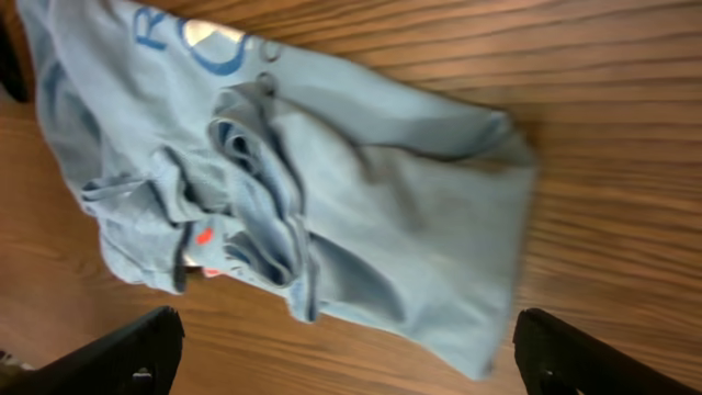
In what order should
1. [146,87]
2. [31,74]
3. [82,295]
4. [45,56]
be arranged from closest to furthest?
[146,87], [45,56], [31,74], [82,295]

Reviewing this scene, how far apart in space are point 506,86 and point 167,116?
22.3cm

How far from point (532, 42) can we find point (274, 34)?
0.149 m

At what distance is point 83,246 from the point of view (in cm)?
40.1

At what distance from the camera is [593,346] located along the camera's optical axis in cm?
6.9

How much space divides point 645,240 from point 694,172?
0.124ft

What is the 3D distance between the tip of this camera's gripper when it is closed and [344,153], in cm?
12.3

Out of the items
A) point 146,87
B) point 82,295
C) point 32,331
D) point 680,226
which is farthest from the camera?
point 32,331

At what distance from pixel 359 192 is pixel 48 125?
302 mm

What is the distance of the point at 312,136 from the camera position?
207mm

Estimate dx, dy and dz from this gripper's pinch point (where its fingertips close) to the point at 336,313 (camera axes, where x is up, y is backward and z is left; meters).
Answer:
(-0.046, -0.149, 0.008)

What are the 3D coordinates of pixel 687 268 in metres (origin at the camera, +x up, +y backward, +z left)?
(-0.036, -0.174, -0.168)

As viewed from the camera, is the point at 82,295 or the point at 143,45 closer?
the point at 143,45

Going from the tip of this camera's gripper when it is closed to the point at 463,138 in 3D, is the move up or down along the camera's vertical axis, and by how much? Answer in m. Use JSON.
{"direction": "up", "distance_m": 0.066}

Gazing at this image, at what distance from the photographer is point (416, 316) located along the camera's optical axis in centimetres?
22.8

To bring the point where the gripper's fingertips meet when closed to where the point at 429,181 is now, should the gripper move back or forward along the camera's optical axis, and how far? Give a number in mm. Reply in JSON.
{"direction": "forward", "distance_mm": 105}

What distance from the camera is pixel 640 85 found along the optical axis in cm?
16.0

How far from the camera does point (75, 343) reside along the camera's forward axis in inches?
19.28

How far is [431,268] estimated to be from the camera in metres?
0.212

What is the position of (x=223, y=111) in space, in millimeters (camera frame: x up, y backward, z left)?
(49, -207, 73)

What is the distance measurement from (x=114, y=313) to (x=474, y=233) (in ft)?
1.401

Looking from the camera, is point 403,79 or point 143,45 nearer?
point 403,79

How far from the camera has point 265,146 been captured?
206 millimetres

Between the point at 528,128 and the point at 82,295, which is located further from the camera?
the point at 82,295

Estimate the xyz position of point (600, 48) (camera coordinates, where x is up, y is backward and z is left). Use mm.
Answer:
(68, -162, -116)

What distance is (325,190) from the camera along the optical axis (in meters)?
0.208

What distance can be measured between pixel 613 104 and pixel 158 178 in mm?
289
